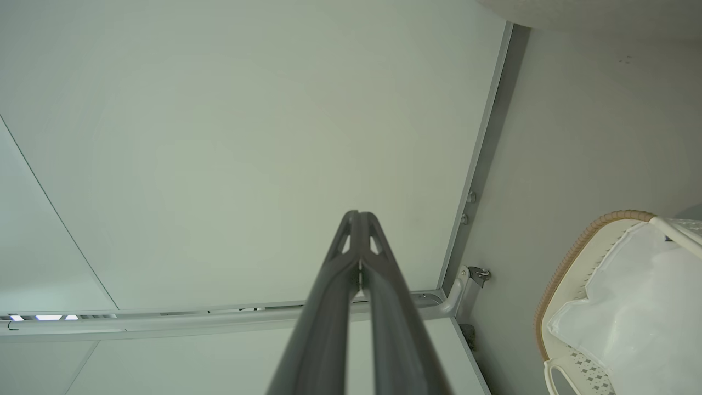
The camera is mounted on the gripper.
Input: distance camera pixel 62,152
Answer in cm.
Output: approx. 61.6cm
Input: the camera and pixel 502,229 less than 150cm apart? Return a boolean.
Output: true
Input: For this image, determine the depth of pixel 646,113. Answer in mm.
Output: approx. 402mm
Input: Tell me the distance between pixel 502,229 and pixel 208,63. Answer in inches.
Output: approx. 34.0in
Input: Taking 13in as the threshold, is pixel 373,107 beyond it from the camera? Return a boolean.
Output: true
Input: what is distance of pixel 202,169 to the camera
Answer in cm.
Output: approx. 69.4cm
